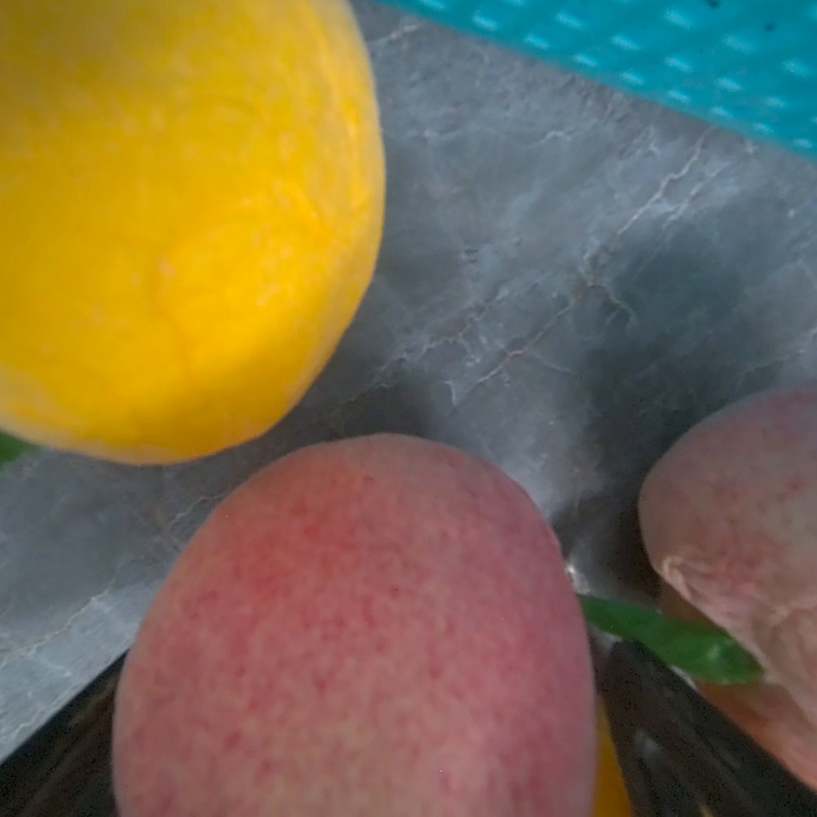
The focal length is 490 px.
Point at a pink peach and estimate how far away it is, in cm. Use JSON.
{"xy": [352, 610], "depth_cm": 5.7}
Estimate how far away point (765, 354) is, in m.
0.130
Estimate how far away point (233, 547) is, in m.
0.064
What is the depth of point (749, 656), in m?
0.095
